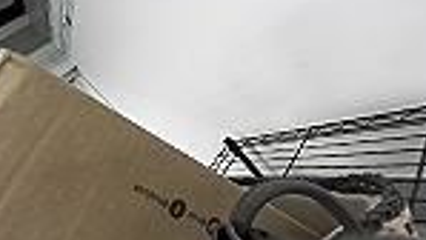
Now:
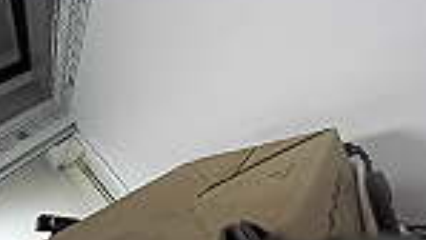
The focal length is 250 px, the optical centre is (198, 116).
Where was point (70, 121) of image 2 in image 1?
[72, 64]
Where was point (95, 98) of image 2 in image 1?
[95, 36]
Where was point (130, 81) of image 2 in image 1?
[128, 11]
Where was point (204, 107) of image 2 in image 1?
[201, 28]
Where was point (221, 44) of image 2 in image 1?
out of view
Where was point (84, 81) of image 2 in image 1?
[81, 19]
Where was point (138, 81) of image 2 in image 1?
[136, 10]
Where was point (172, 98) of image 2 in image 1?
[171, 24]
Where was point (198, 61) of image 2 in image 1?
out of view
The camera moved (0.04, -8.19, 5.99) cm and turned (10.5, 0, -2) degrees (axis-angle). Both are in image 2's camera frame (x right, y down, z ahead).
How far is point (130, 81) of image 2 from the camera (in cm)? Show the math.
Match in image 1: (128, 11)
Lens distortion: small
Without the rotation = (128, 11) rotated by (-10.5, 0, 2) degrees = (135, 59)
Shift in y = 59 - 81 = -22 px
Pixels from centre = 59 - 116 = -57 px
Depth = (focal length * move down - pixels from centre * move ahead) / shift = (250 * (-8.19) - (-57) * 5.99) / (-22) = (-2047.5 - (-341.43)) / (-22) = -1706.07 / (-22) = 77.5 cm
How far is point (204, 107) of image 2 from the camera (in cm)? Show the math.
Match in image 1: (201, 28)
Lens distortion: small
Without the rotation = (201, 28) rotated by (-10.5, 0, 2) degrees = (203, 77)
Shift in y = 77 - 107 = -30 px
Pixels from centre = 77 - 116 = -39 px
Depth = (focal length * move down - pixels from centre * move ahead) / shift = (250 * (-8.19) - (-39) * 5.99) / (-30) = (-2047.5 - (-233.61)) / (-30) = -1813.89 / (-30) = 60.5 cm
